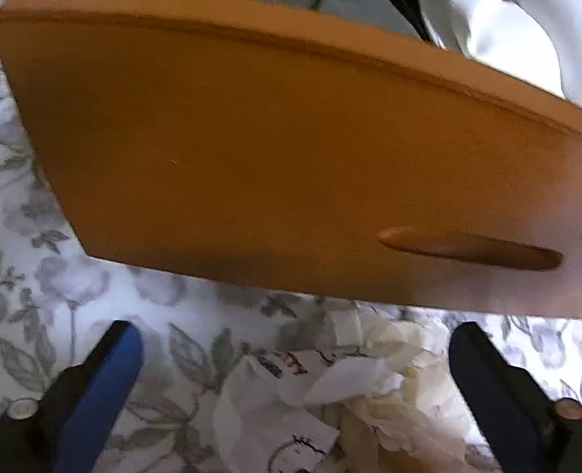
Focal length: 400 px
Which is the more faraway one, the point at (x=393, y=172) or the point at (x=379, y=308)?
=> the point at (x=379, y=308)
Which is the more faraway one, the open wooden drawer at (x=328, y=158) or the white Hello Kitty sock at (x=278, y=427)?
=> the white Hello Kitty sock
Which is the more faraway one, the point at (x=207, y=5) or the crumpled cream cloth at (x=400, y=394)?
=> the crumpled cream cloth at (x=400, y=394)
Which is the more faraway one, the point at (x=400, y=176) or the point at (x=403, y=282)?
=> the point at (x=403, y=282)
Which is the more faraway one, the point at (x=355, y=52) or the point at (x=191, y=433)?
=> the point at (x=191, y=433)
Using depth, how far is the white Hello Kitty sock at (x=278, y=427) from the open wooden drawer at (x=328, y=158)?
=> 9.2 in
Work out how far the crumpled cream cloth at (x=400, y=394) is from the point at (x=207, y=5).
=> 11.8 in
